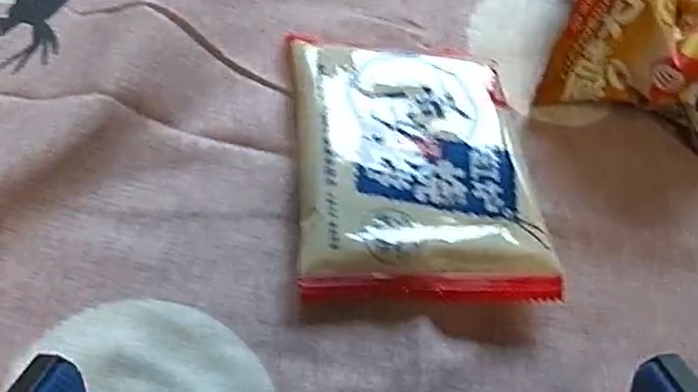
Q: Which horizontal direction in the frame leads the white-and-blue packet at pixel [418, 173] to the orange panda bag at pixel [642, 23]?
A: right
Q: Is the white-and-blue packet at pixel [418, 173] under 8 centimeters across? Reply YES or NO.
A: YES
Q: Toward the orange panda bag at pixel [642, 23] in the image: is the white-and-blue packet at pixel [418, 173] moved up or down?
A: up
